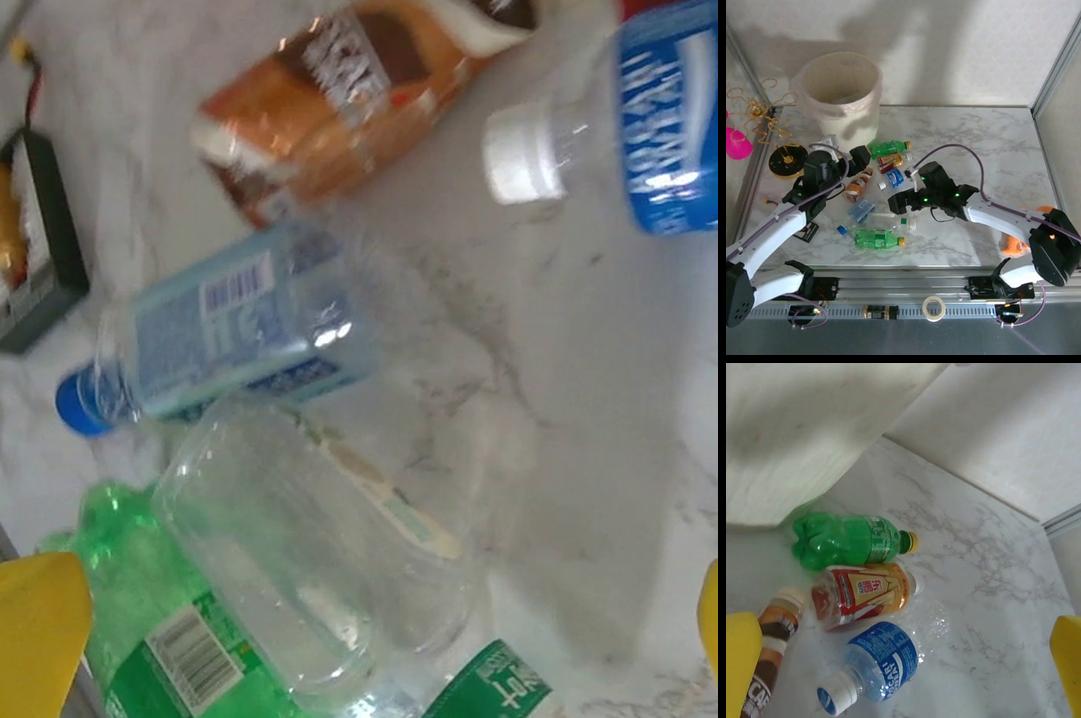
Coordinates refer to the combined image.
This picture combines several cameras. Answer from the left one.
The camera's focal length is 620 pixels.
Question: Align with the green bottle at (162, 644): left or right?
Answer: left

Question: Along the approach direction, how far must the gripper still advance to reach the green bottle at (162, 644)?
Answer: 6.4 cm

